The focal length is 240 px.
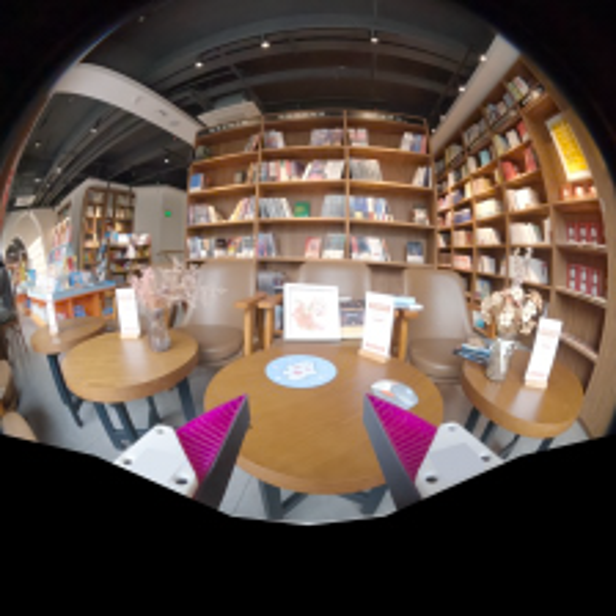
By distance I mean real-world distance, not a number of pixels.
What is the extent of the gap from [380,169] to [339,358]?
2192 mm

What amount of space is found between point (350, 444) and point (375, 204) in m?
2.090

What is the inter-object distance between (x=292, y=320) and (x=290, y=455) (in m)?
0.873

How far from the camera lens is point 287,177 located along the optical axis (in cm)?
205.3

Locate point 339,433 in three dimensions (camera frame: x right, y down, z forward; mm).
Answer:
(61, 243, 416)

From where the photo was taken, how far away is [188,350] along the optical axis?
747 mm

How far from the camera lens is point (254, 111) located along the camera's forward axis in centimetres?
232.5

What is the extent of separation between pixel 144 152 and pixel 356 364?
17.649 feet

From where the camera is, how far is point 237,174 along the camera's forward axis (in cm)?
218.9

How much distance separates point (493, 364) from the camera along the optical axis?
545mm

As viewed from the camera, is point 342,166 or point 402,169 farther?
point 402,169

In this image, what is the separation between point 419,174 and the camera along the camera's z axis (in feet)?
6.167

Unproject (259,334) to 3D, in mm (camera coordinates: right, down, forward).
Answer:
(-305, 173, 1512)

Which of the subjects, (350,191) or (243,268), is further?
(350,191)

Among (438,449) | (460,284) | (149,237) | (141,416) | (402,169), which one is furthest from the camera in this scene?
(149,237)

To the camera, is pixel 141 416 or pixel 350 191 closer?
pixel 141 416

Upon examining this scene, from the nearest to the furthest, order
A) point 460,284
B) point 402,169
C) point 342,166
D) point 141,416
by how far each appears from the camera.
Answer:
point 141,416, point 460,284, point 342,166, point 402,169

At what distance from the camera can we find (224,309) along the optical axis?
144.1 cm

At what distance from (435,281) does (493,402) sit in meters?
1.020

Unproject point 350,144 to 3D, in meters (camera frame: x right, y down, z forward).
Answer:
(0.408, -1.545, 1.881)

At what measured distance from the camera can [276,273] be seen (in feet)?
7.731

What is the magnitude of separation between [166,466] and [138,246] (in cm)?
654.1

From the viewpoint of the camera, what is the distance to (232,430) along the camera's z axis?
0.105 m
